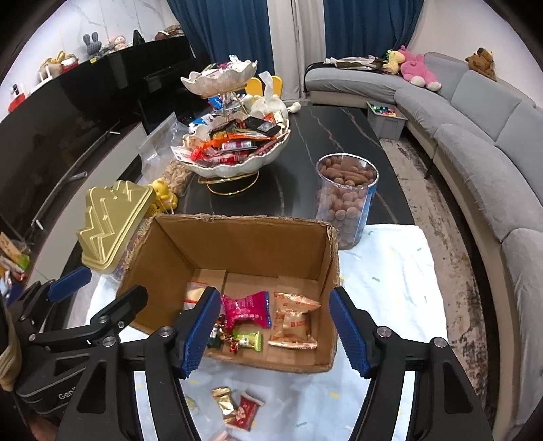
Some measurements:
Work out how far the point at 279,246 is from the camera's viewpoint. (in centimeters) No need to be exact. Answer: It's 26 cm away.
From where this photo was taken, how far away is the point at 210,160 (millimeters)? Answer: 417 mm or so.
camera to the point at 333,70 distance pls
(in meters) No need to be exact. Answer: Roughly 1.32 m from the viewpoint.
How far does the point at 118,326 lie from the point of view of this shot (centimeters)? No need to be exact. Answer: About 9 cm from the camera.
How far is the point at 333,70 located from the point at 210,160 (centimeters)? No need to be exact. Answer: Roughly 165 cm in a straight line.
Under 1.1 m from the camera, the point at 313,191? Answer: Yes.
